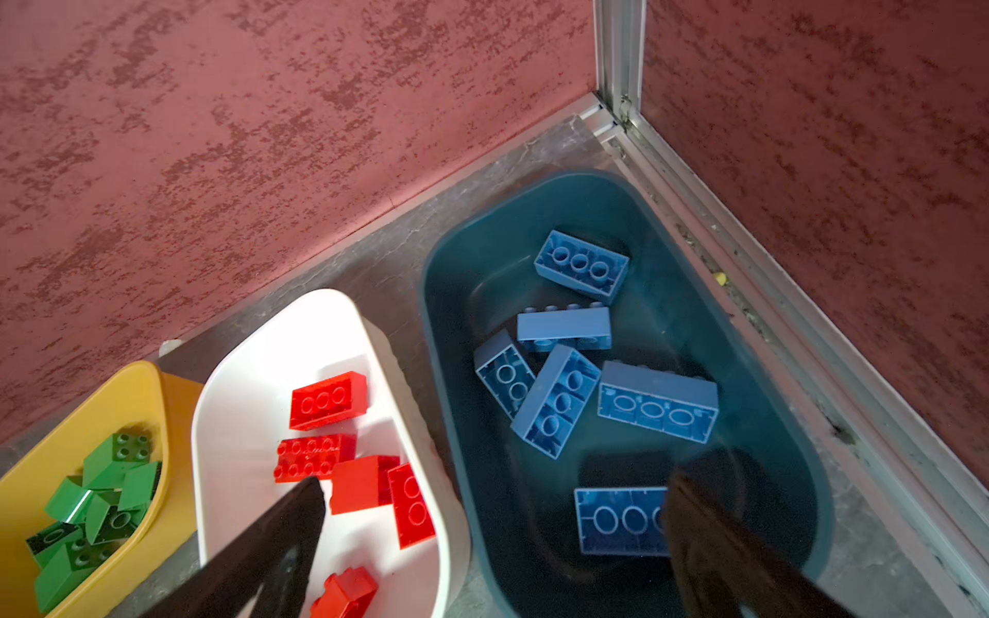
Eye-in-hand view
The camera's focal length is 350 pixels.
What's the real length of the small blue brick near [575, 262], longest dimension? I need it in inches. Estimated 2.6 in.
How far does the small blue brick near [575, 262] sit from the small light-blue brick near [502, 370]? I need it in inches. Just about 3.8 in.
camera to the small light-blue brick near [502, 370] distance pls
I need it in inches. The camera is 10.0 in from the small light-blue brick near [502, 370].
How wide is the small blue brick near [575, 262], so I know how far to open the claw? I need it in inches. About 1.5 in, judging by the image.
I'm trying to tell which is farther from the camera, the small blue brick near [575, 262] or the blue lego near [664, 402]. The farther one is the small blue brick.
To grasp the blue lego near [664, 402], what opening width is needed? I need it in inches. That'd be about 1.4 in.
